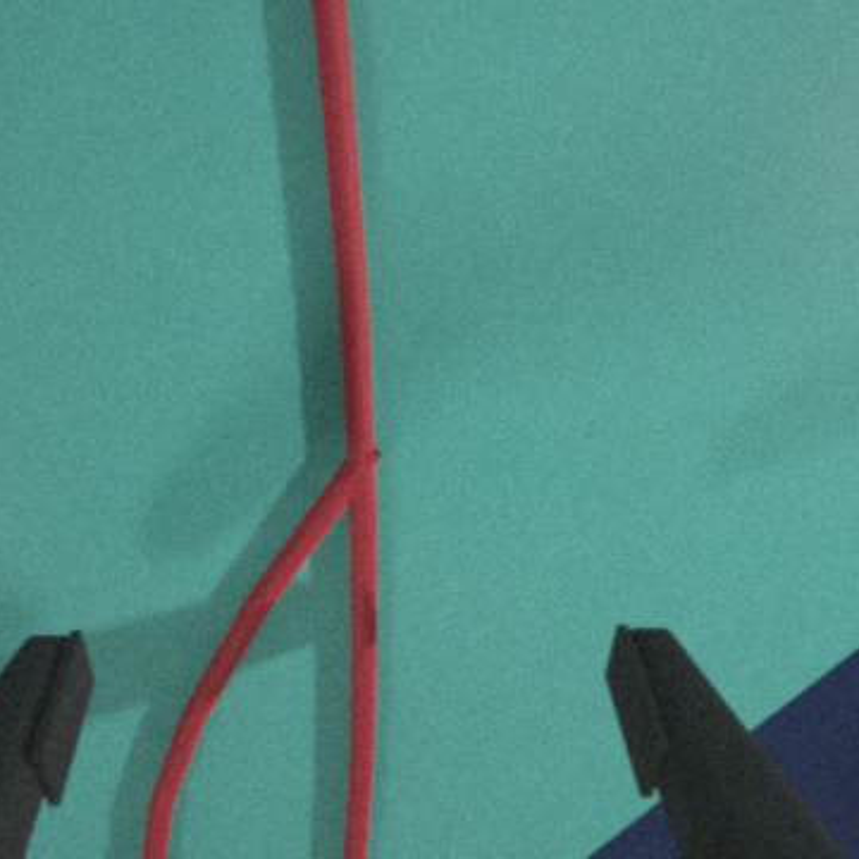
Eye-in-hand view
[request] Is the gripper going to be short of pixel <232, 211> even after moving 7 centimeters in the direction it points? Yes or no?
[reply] no
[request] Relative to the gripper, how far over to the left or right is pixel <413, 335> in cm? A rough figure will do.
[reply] right: 1 centimeter
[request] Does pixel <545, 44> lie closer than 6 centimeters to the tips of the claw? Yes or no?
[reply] no
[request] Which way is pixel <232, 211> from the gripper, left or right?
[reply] left
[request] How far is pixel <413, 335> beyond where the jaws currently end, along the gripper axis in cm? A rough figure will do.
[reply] approx. 3 centimeters
